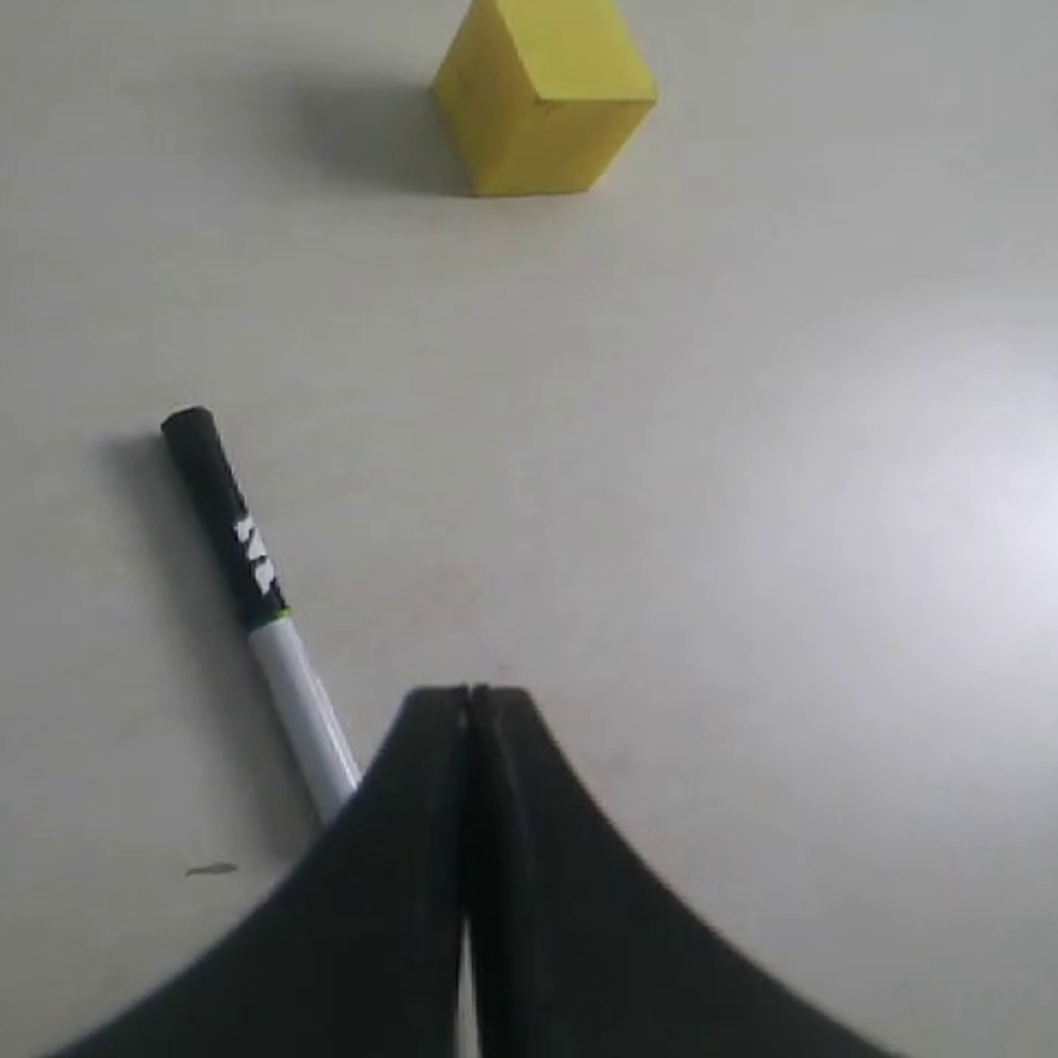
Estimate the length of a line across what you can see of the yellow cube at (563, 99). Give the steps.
Real span ≈ 9.4 cm
Edge pixels: (435, 99), (657, 99)
Span in pixels = 657 - 435 = 222 px
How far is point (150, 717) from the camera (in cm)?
31.6
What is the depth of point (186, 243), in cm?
39.2
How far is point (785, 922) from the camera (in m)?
0.364
